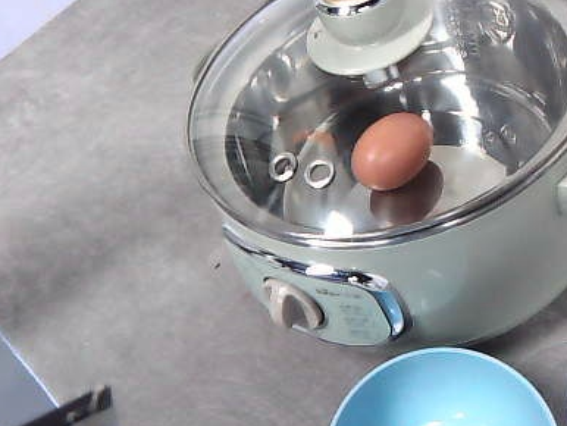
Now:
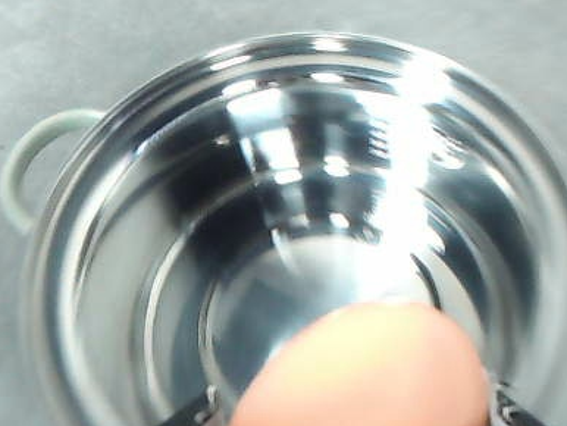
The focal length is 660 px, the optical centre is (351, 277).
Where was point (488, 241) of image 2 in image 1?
[544, 84]
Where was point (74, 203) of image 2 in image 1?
[231, 66]
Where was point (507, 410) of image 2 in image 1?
on the gripper
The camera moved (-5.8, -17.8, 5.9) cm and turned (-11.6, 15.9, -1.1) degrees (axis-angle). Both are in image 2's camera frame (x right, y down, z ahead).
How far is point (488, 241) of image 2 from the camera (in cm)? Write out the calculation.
Match in image 1: (544, 84)
Lens distortion: small
With the camera's turn undone = (544, 84) rotated by (11.6, -15.9, 1.1) degrees = (368, -58)
Parallax in y = -58 − 241 = -299 px
Pixels from centre = -58 − 277 = -335 px
Depth = (focal length × move down − pixels from centre × move ahead) / parallax = (660 × (-17.8) − (-335) × 5.9) / (-299) = (-11748 − (-1976.5)) / (-299) = -9771.5 / (-299) = 32.7 cm
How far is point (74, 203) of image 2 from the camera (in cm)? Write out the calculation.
Match in image 1: (231, 66)
Lens distortion: small
With the camera's turn undone = (231, 66) rotated by (11.6, -15.9, 1.1) degrees = (9, -131)
Parallax in y = -131 − 203 = -334 px
Pixels from centre = -131 − 277 = -408 px
Depth = (focal length × move down − pixels from centre × move ahead) / parallax = (660 × (-17.8) − (-408) × 5.9) / (-334) = (-11748 − (-2407.2)) / (-334) = -9340.8 / (-334) = 28.0 cm
